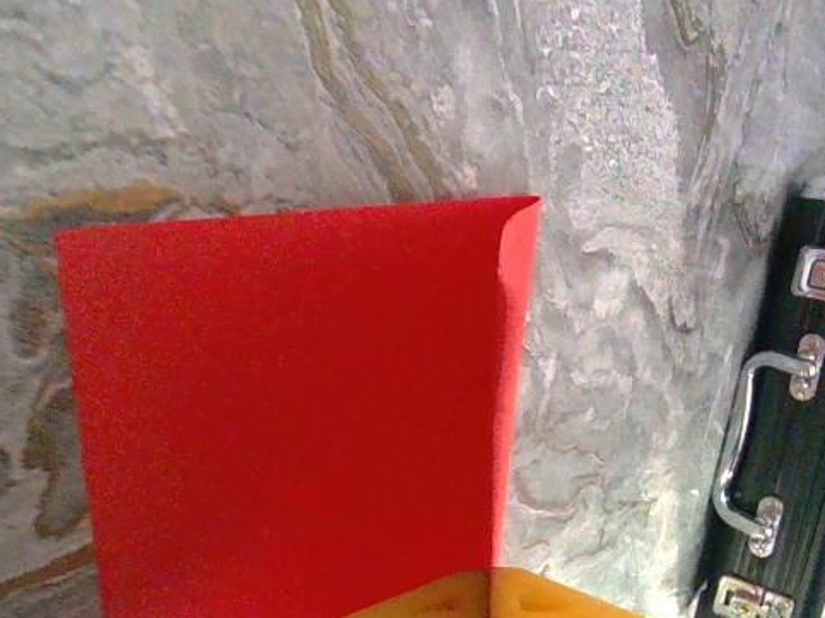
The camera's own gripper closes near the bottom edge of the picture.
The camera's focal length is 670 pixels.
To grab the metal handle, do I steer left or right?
right
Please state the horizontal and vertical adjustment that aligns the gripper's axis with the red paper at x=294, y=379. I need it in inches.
left by 1.0 inches; up by 1.2 inches
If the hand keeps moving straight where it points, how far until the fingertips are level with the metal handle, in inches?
9.8 inches
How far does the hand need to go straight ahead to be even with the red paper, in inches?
0.3 inches
